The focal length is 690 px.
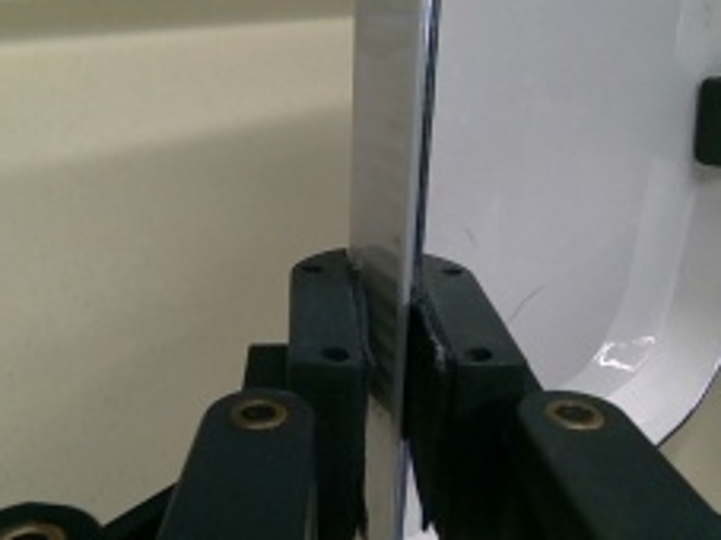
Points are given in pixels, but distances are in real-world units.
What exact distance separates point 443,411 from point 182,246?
0.425 ft

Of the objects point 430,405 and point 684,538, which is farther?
point 430,405

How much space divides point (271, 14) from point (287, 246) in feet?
0.369

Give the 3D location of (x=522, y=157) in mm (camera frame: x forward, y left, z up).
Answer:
(146, -33, 23)

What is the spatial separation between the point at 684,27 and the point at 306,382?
0.486ft

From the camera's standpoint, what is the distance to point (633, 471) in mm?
65

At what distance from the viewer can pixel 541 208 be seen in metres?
0.156

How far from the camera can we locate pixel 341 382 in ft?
0.263

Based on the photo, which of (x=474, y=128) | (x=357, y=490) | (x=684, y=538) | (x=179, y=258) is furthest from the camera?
(x=179, y=258)

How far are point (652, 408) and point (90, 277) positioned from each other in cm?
16.1

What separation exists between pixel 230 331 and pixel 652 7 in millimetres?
131

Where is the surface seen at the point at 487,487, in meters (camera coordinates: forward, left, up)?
(0.082, -0.015, -0.026)

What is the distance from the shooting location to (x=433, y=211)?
12.8 cm

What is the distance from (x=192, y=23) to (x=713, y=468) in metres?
0.246

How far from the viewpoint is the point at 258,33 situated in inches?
10.62

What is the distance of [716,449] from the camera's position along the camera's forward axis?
25.4cm

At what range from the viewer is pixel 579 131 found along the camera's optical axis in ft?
0.524

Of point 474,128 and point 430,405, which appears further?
point 474,128

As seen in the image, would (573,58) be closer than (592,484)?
No

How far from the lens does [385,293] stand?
9.9 centimetres

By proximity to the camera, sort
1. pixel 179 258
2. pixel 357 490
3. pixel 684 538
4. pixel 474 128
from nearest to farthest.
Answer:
pixel 684 538
pixel 357 490
pixel 474 128
pixel 179 258

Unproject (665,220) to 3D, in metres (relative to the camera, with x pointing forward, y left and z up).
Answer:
(0.190, -0.082, 0.013)

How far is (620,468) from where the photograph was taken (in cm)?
6.6
